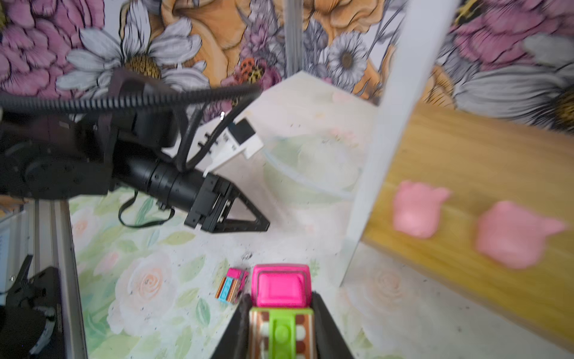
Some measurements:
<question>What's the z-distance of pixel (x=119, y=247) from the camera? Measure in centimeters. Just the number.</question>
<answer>36.7</answer>
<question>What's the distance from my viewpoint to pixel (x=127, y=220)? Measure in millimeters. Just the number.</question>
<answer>397</answer>
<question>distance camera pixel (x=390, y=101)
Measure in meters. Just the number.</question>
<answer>0.077</answer>
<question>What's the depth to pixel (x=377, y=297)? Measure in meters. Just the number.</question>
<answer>0.282</answer>
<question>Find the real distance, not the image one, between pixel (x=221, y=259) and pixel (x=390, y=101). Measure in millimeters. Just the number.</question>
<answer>324</answer>
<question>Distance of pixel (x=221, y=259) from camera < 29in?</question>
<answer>Yes.</answer>
